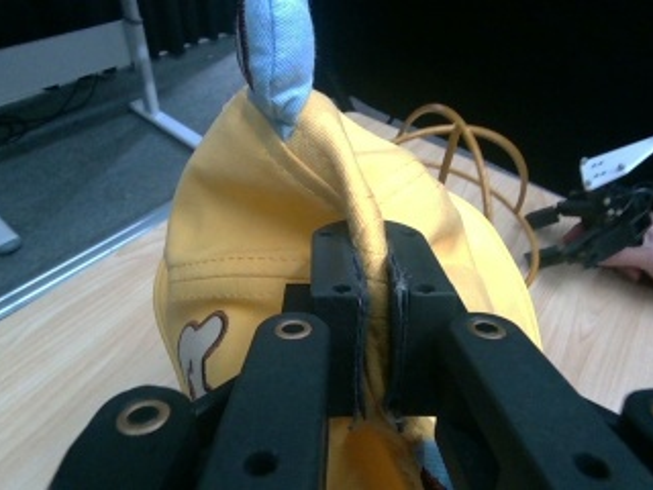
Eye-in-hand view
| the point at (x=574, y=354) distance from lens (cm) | 46.5 |
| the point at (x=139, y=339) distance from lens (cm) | 43.3 |
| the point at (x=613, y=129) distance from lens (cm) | 120.9 |
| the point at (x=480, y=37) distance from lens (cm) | 131.2 |
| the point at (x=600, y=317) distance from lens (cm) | 50.3 |
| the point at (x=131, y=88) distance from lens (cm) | 208.1 |
